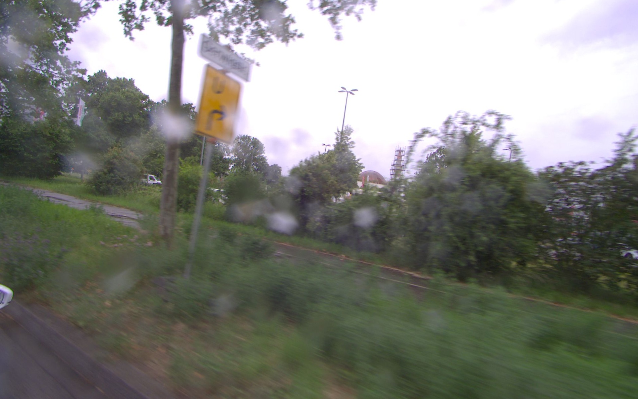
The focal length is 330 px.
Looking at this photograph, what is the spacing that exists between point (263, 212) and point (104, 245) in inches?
368

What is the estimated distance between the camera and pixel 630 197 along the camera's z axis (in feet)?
25.5

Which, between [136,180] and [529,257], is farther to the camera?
[136,180]

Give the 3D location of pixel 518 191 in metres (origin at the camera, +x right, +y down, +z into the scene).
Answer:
(4.60, -0.38, 7.63)

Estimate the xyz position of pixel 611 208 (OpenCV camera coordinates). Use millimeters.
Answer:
(7787, -1, 8783)

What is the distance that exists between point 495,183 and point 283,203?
7.46 m

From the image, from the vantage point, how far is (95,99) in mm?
66258

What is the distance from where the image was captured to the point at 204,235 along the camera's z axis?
23.0 ft

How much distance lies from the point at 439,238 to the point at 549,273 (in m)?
4.48

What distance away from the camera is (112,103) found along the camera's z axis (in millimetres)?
61982

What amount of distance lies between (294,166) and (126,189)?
13710 mm

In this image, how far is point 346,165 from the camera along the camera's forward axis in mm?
20600

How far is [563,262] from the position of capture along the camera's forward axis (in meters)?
9.76

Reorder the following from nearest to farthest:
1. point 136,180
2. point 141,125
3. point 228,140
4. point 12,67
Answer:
point 228,140 < point 12,67 < point 136,180 < point 141,125

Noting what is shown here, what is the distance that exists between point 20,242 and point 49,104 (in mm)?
11221

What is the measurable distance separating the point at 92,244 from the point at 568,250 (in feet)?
39.5

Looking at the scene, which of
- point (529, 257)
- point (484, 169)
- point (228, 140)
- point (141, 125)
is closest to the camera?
point (228, 140)

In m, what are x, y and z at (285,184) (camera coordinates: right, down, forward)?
(-1.32, -0.86, 12.32)

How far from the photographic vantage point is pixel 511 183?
7580 mm

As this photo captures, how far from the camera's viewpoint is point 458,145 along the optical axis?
9075 millimetres

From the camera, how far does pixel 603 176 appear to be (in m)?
8.04

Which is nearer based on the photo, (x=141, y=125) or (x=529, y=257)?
(x=529, y=257)

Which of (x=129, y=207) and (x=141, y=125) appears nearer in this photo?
(x=129, y=207)
